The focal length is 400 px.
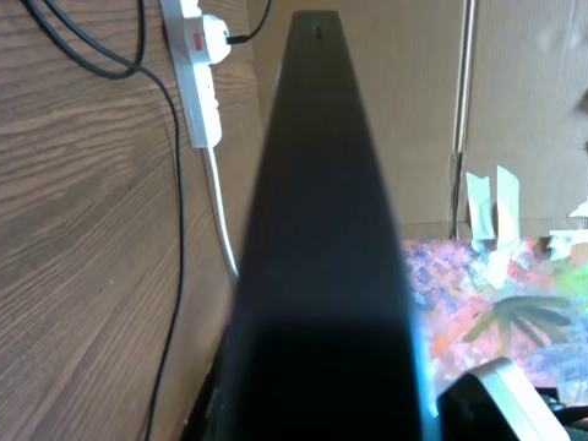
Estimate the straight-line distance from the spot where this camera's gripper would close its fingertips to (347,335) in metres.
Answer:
0.062

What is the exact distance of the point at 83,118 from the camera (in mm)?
317

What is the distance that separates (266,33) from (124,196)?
58.1 centimetres

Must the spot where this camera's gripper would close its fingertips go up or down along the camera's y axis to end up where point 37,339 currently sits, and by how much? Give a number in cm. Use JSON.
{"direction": "down", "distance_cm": 4.3}

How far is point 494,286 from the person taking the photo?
978mm

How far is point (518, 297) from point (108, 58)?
102.6 cm

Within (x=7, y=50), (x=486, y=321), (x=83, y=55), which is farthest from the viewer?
(x=486, y=321)

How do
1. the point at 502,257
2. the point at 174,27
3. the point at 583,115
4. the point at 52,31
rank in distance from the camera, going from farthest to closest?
the point at 502,257 > the point at 583,115 > the point at 174,27 > the point at 52,31

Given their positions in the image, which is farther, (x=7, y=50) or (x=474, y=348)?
(x=474, y=348)

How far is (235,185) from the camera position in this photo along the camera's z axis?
26.69 inches

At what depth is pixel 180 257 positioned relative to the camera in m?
0.475

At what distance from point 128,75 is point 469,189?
759mm

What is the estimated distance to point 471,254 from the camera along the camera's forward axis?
95.4 cm

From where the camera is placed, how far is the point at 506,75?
785 mm

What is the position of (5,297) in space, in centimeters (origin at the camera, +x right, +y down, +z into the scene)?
(-17.0, 4.5, 24.5)

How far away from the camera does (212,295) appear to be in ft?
1.842

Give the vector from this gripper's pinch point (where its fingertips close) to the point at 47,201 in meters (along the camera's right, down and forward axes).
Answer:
(-0.171, -0.047, 0.183)

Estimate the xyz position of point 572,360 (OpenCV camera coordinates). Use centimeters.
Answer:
(76.8, 38.7, 103.5)

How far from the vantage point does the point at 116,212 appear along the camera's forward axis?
35.6cm

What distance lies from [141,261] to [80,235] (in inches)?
3.46

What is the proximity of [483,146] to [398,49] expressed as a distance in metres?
0.279

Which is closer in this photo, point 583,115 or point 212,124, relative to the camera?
point 212,124

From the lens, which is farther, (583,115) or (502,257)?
(502,257)

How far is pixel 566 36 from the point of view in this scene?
74.3cm

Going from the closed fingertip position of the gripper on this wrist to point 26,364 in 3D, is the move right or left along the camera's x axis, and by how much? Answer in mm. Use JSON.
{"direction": "left", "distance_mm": 172}

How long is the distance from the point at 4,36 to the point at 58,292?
0.540 ft

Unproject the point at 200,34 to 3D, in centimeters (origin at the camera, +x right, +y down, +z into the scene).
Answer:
(-10.1, -20.2, 43.9)
